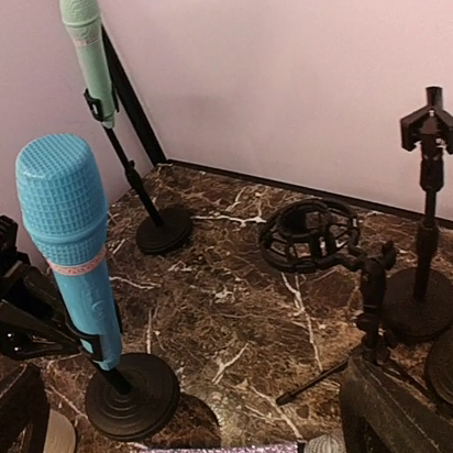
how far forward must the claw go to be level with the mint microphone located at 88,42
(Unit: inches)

14.8 inches

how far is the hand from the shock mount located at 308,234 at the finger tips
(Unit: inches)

9.5 inches

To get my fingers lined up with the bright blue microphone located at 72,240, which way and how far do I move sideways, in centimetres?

6.0 centimetres left

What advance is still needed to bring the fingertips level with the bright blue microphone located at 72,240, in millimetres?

88 millimetres

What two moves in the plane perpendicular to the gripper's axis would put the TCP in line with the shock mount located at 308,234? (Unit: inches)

3.9 inches right / 3.0 inches down

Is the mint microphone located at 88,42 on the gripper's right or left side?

left

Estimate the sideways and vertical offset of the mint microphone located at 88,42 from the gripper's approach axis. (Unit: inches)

4.8 inches left / 3.0 inches up

